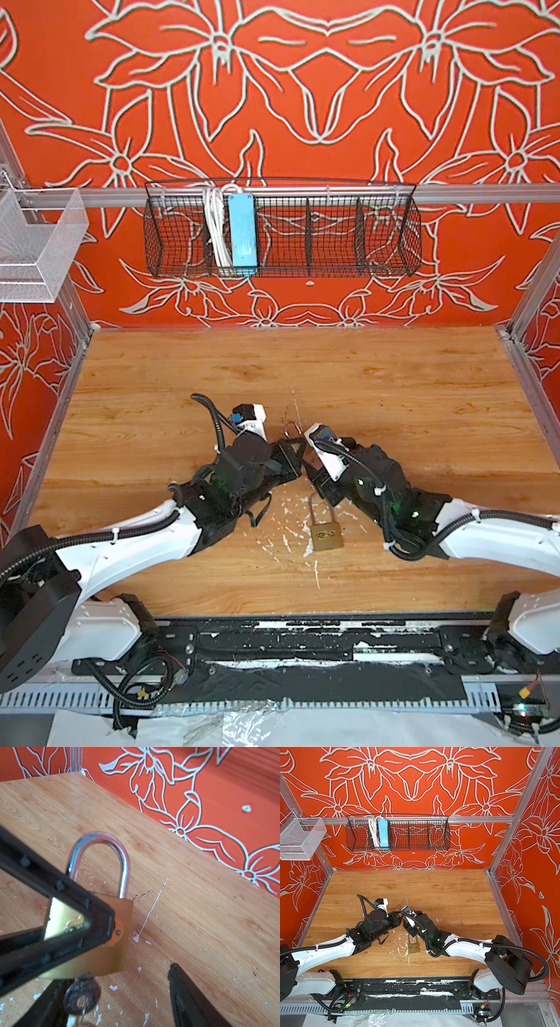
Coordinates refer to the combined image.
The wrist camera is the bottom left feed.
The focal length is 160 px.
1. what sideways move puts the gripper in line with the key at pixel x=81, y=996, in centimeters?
left: 1.9 centimeters
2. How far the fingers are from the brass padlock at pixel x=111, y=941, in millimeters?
23 millimeters
